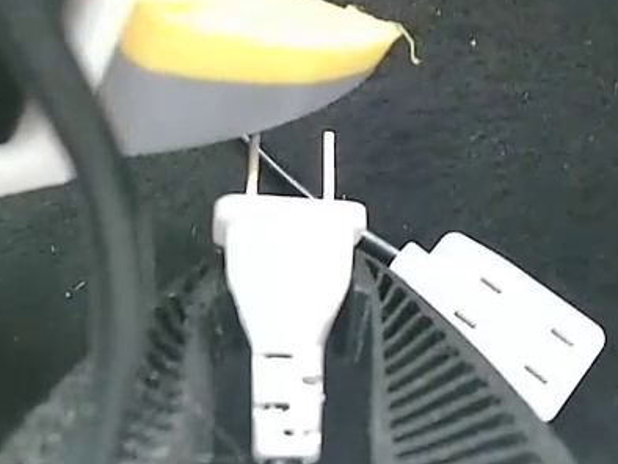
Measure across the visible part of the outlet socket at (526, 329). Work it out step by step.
Real size ≈ 5.0 cm
Opposite edges: (439, 242), (579, 382)
Size in pixels = sqrt((579 - 439)^2 + (382 - 242)^2) = 198 px
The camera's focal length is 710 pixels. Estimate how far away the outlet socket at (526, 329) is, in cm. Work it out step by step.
Distance = focal length * real size / size in pixels = 710 * 5.0 / 198 = 17.9 cm
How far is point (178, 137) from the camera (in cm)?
9.4
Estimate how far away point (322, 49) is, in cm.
10.9
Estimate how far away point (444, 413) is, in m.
0.090
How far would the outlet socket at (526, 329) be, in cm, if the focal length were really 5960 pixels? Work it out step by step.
Distance = focal length * real size / size in pixels = 5960 * 5.0 / 198 = 150.5 cm
